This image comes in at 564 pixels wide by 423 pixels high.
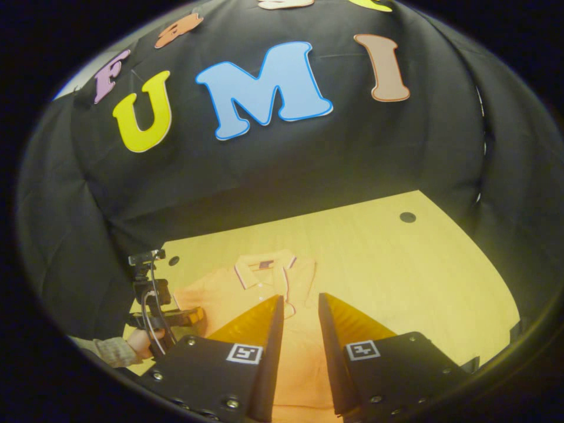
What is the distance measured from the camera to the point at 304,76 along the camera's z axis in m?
0.427

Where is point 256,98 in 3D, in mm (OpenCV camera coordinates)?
(-86, -391, 480)

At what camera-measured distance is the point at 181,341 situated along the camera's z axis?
0.067 meters

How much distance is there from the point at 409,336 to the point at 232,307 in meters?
0.440

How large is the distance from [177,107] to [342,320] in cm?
75.5

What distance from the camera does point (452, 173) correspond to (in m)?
0.502

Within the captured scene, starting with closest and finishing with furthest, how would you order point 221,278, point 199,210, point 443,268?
point 443,268 → point 221,278 → point 199,210

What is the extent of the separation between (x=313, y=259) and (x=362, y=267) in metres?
0.135

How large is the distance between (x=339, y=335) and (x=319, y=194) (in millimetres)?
598

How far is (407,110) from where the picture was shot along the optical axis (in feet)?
1.446

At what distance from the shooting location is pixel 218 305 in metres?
0.414

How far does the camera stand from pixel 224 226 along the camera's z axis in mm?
751

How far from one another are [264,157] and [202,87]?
0.368 metres

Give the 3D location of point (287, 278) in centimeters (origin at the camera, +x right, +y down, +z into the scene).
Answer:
(1.2, 19.6, 45.6)

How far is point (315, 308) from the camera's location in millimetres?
357

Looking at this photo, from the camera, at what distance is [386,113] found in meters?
0.463

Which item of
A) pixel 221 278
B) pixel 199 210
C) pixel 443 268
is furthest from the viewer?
pixel 199 210

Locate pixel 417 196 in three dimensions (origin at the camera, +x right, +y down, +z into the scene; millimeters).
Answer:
(513, -69, 584)

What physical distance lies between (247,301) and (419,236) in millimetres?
510

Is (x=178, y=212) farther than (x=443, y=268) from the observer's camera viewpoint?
Yes

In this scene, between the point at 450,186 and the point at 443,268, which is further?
the point at 450,186

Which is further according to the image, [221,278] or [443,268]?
[221,278]

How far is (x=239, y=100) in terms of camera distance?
484mm
